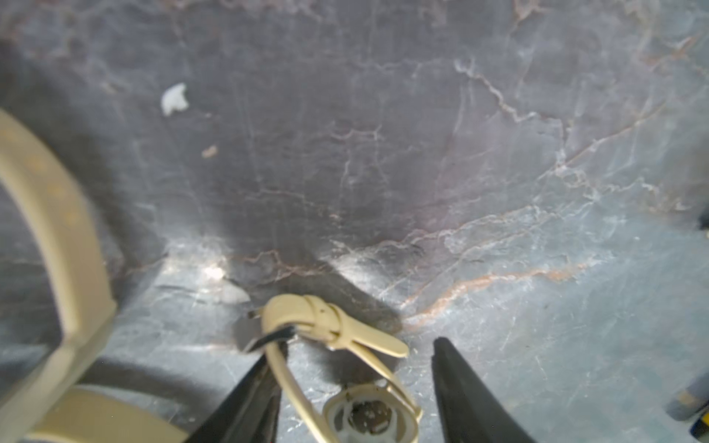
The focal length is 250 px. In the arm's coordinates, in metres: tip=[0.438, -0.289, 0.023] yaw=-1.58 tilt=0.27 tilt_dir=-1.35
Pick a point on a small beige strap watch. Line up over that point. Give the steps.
Small beige strap watch: pixel (318, 314)
Where the gripper would land: (357, 354)
Gap right in the image ≈ -0.014 m
Gap up in the image ≈ 0.024 m
Image right, in the arm's axes = (cos(yaw), sin(yaw)) = (cos(-1.58), sin(-1.58)) = (-0.009, -1.000)
Image up, in the arm's axes = (-sin(yaw), cos(yaw)) = (1.000, -0.009)
Move = gap right × image right + gap up × image up = -0.014 × (-0.009, -1.000) + 0.024 × (1.000, -0.009) = (0.024, 0.014) m
New position = tip + move = (0.438, -0.289) + (0.024, 0.014) = (0.462, -0.275) m
Length of the move = √(0.024² + 0.014²) = 0.028 m
Lined up before the move (within 0.02 m)? 0.028 ≥ 0.02, so no
